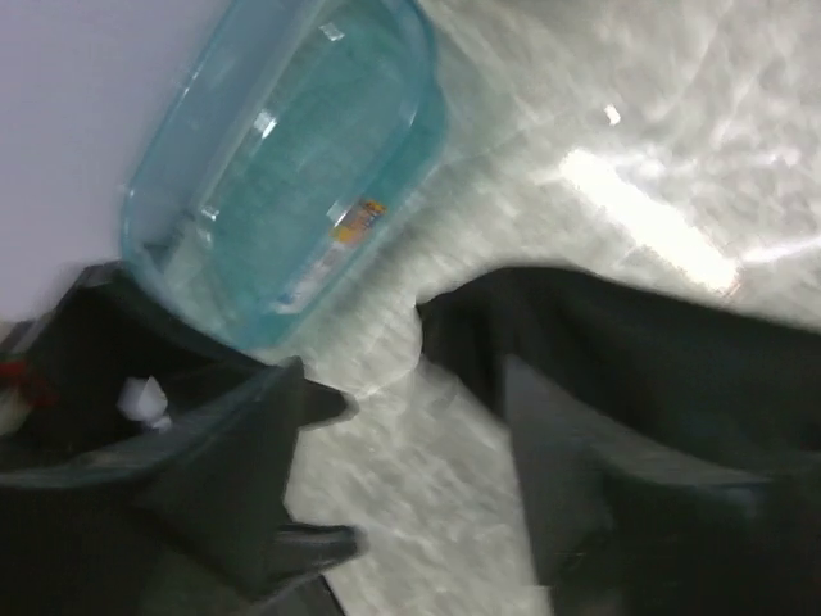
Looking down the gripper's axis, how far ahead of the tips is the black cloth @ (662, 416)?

2.2in

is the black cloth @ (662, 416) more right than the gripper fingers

yes

